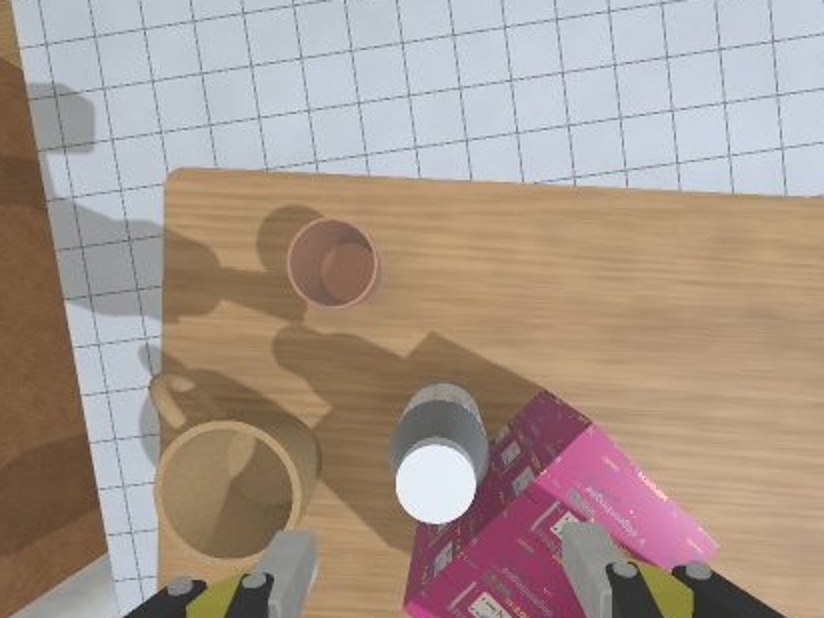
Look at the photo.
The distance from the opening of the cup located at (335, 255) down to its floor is 4.7cm.
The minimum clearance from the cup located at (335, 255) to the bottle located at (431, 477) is 6.1cm.
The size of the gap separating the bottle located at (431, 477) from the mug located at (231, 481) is 5.4cm.
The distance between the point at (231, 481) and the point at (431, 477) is 19.8cm.
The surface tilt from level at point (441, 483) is 0°.
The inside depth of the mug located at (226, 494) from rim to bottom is 6.5cm.
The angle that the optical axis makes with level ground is 85°.
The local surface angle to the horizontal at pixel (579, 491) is 0°.
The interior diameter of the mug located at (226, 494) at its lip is 7.1cm.
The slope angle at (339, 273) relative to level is 0°.
